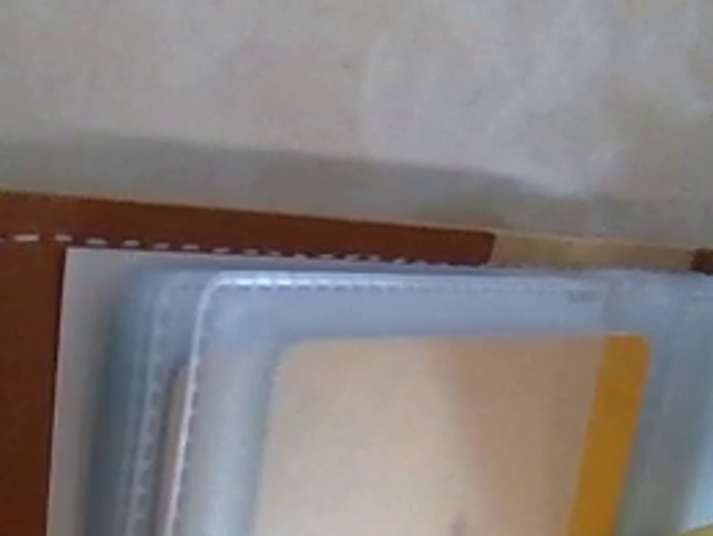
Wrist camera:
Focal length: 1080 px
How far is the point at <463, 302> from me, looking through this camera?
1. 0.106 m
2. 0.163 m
1.
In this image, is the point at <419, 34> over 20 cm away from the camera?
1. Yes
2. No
2.
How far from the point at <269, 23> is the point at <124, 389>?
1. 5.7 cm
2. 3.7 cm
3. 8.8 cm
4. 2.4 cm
2.
